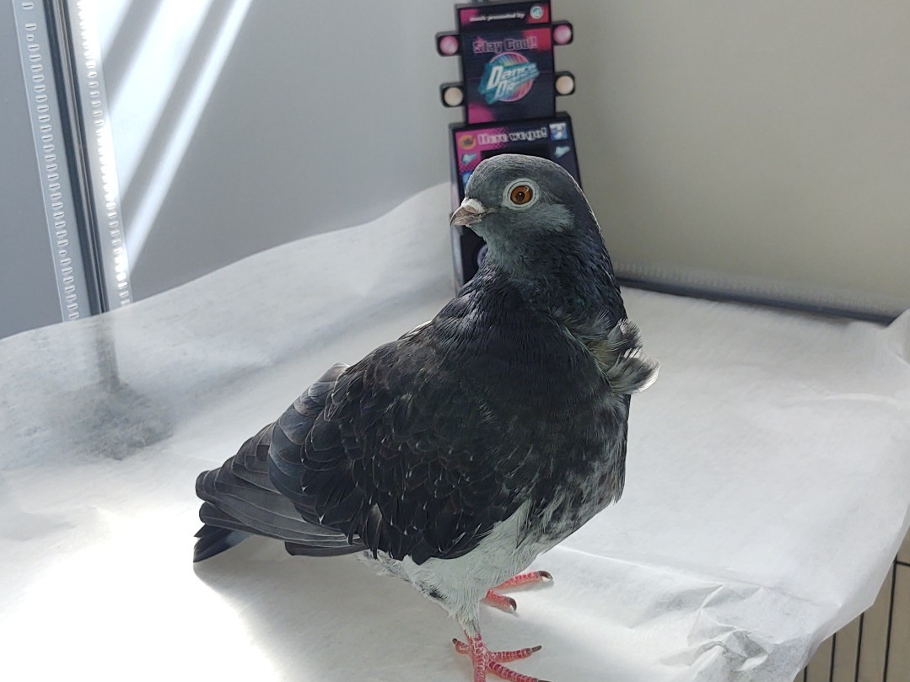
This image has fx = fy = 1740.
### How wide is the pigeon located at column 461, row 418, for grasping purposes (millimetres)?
Best guess: 108 mm.

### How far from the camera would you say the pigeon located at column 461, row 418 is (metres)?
0.685 m, roughly.

